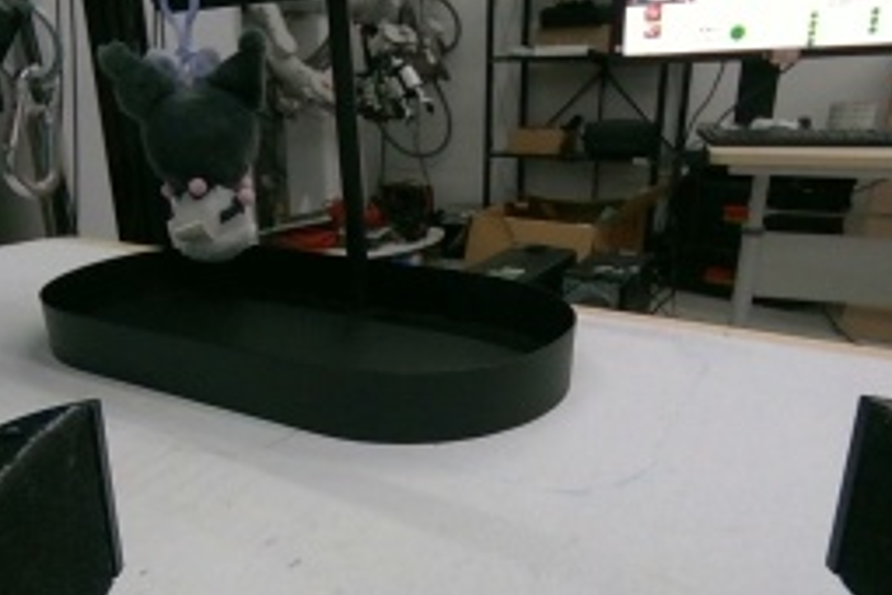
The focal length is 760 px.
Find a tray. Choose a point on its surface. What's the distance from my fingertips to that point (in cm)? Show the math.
Where the fingertips would meet: at (450, 456), depth: about 11.2 cm
Tray: at (351, 390), depth: about 29.4 cm
Forward = object depth - fingertip depth = 29.4 - 11.2 = 18.2 cm
Right of the fingertips: about -2.3 cm
Down from the fingertips: about -1.2 cm
Distance = sqrt(forward^2 + right^2 + down^2) = sqrt(18.2^2 + (-2.3)^2 + (-1.2)^2) = 18.4 cm
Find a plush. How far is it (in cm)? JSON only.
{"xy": [197, 141], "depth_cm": 42.1}
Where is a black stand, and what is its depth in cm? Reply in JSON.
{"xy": [351, 152], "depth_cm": 40.9}
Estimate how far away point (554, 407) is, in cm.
32.3
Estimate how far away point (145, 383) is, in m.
0.35
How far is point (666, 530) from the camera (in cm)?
23.8
